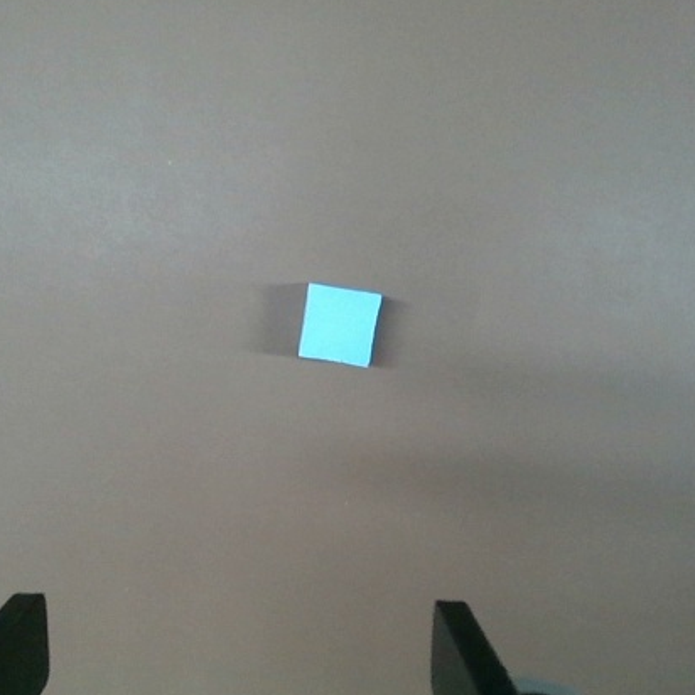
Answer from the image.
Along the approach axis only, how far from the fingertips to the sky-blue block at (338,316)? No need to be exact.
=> 377 mm
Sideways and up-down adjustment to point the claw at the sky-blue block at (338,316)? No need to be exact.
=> 55 mm to the right and 90 mm up
